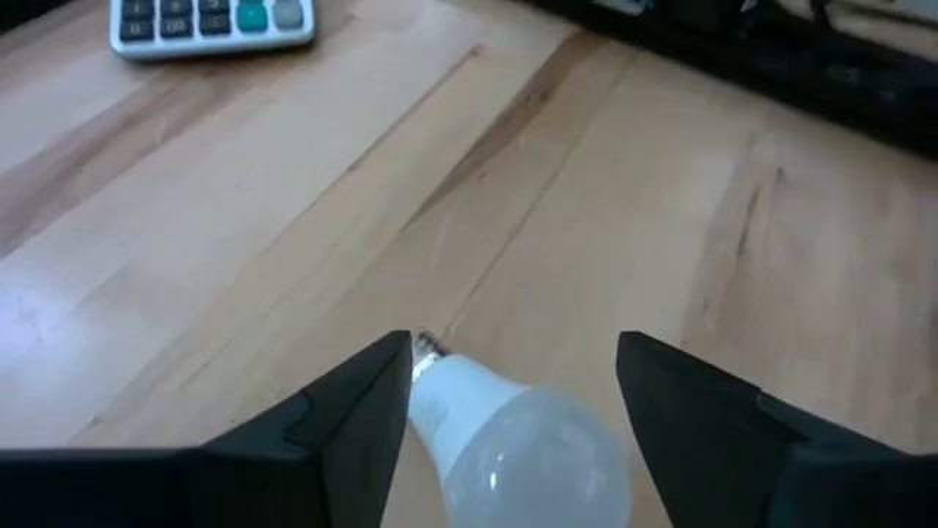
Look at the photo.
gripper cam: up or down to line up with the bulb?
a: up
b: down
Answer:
b
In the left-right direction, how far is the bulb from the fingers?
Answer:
0.005 m right
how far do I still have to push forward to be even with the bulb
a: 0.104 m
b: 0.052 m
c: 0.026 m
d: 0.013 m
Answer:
d
